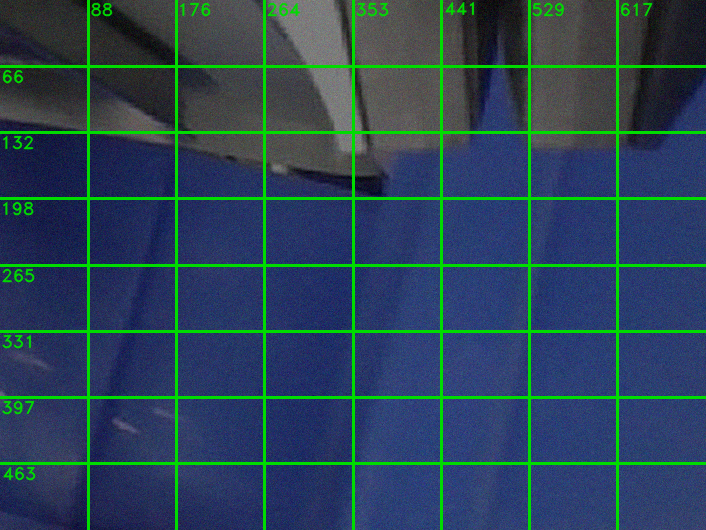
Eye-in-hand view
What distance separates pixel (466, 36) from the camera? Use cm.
9.3 cm

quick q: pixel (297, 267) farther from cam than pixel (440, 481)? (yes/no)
yes

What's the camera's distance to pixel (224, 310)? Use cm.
52.8 cm

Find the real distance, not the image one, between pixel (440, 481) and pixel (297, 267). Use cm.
29.8 cm

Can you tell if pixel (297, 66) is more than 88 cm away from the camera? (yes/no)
no

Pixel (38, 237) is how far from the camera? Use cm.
54.5 cm

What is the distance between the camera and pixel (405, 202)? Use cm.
26.0 cm

